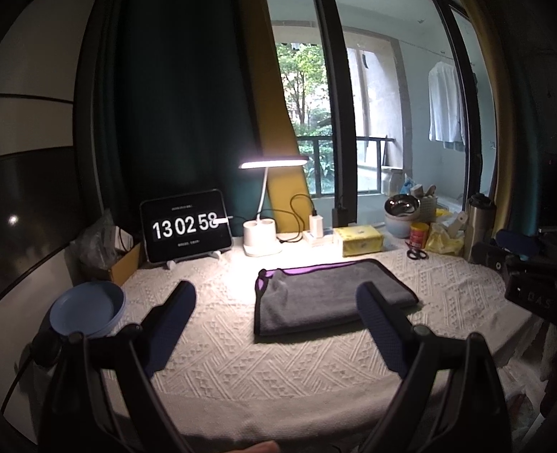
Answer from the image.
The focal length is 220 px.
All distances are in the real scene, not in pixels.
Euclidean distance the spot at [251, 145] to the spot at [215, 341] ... 49.3 cm
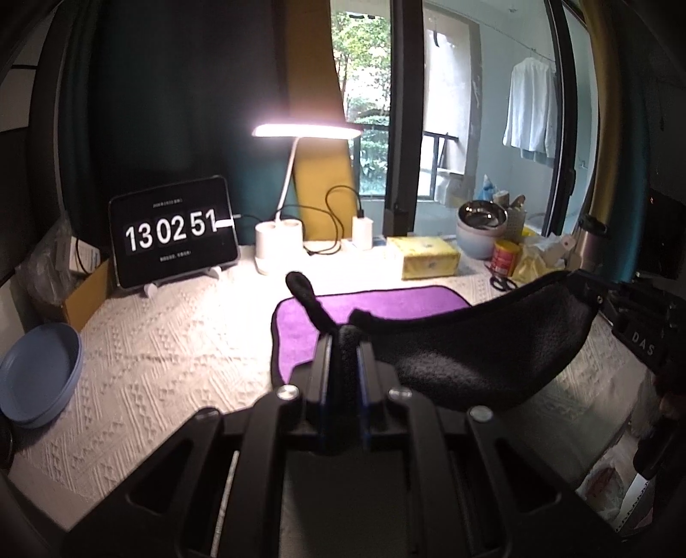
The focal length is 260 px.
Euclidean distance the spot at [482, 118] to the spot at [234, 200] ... 242.2 cm
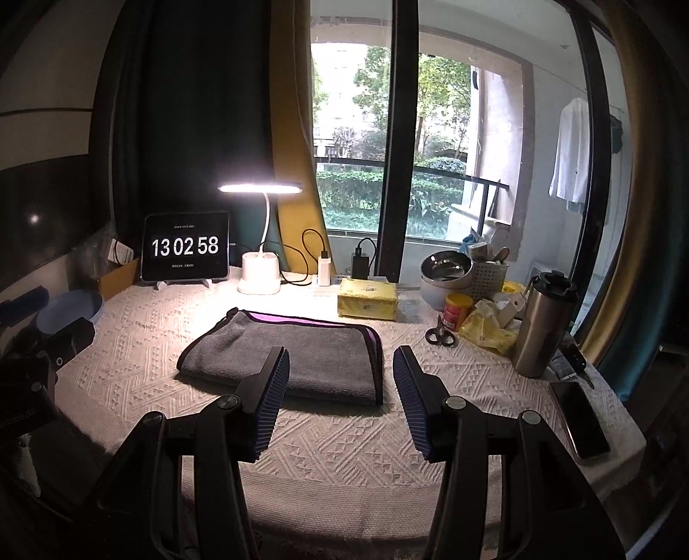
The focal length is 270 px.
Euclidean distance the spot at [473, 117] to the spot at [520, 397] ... 290.5 cm
